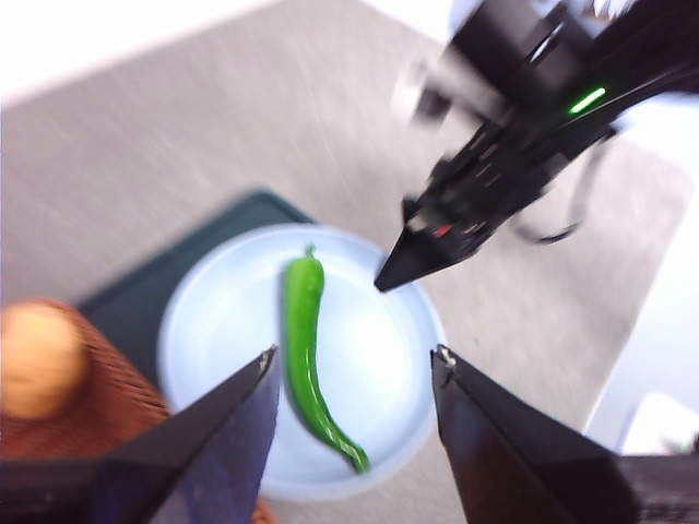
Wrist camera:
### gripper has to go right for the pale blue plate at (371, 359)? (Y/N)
Y.

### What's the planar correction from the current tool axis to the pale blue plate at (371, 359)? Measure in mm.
13 right, 162 down

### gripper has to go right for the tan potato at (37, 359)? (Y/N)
N.

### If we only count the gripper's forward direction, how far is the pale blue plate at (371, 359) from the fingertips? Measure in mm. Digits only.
265

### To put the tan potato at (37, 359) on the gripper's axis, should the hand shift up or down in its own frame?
down

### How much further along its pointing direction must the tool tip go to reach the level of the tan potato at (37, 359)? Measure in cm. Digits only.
20.0

